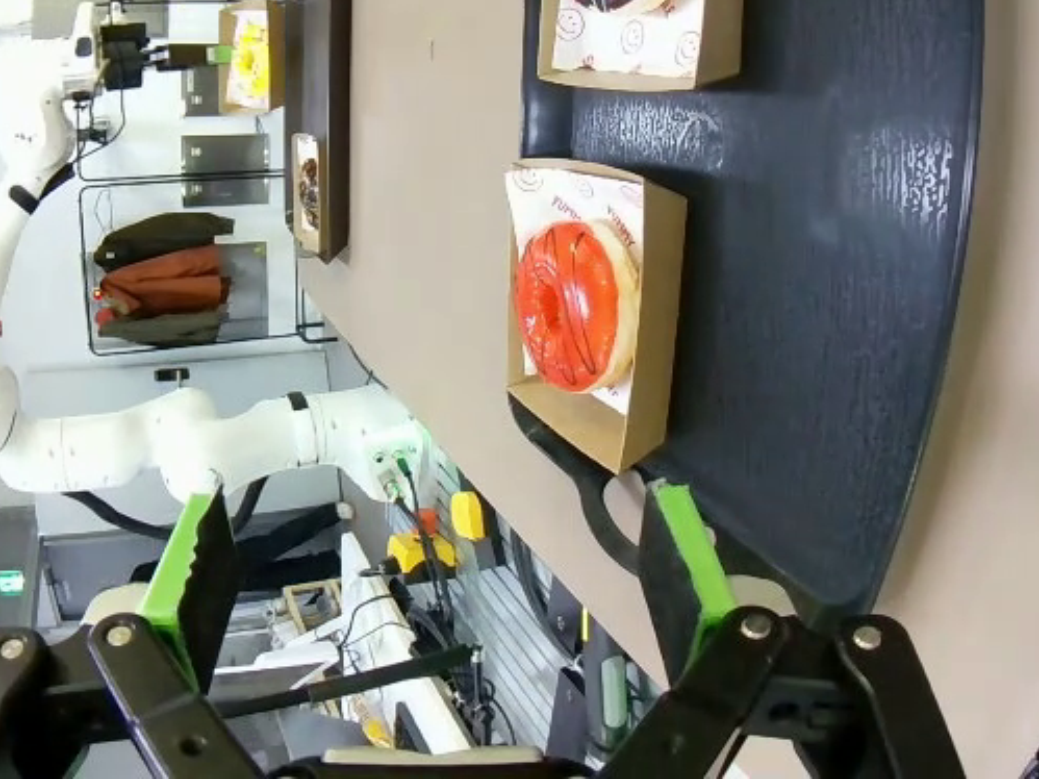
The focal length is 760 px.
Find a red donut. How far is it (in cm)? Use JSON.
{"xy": [577, 290], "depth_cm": 37.9}
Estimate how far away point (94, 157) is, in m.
3.788
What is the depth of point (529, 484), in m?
0.525
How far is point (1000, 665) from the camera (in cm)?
18.8
